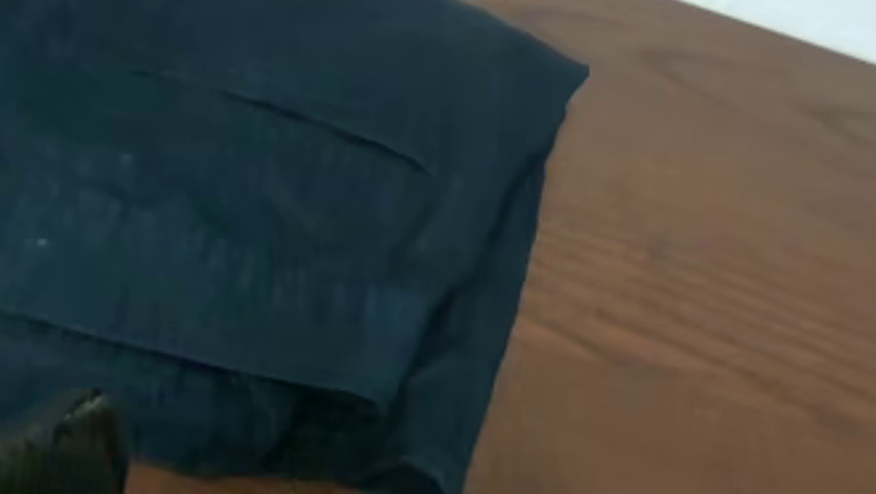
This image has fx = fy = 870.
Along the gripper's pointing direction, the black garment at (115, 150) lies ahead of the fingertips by 17 cm.
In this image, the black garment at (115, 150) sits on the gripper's left.
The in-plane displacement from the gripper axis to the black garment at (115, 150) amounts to 13 cm left and 5 cm down.
